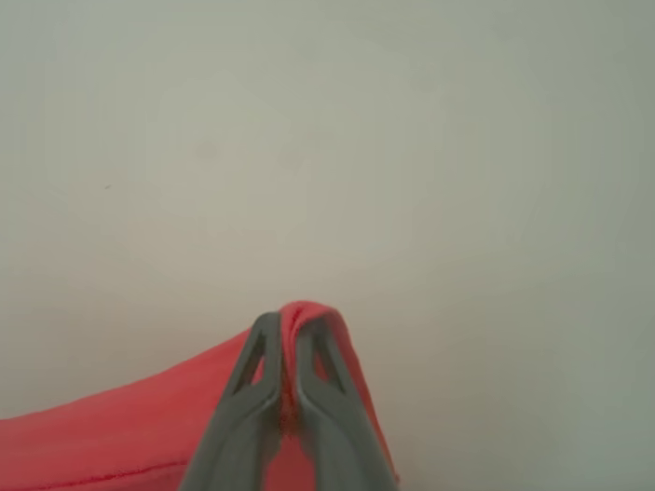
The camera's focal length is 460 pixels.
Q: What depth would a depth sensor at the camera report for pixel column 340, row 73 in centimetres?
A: about 21.5 cm
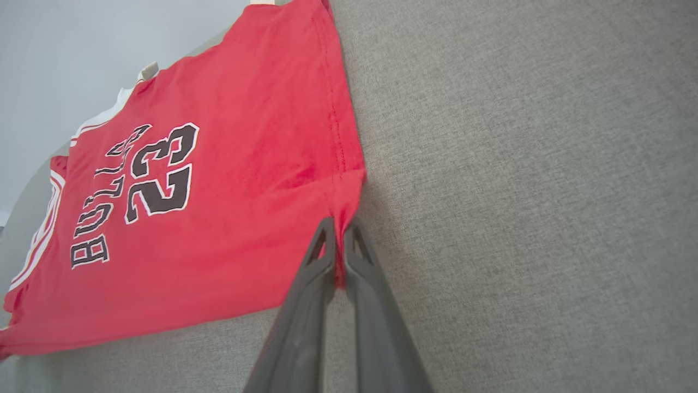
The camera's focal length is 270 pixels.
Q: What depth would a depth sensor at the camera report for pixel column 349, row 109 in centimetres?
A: about 17.8 cm
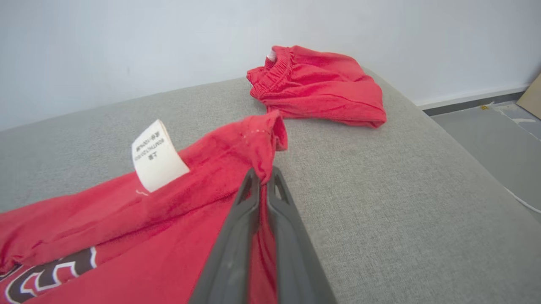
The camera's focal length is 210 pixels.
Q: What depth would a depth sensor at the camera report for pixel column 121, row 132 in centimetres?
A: about 28.0 cm
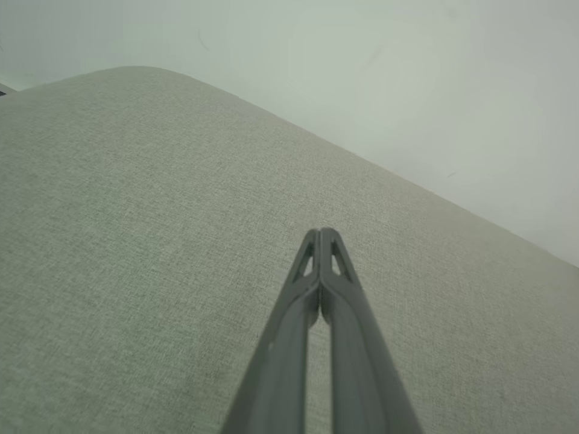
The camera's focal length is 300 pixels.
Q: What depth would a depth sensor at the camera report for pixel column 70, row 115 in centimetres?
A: about 29.4 cm
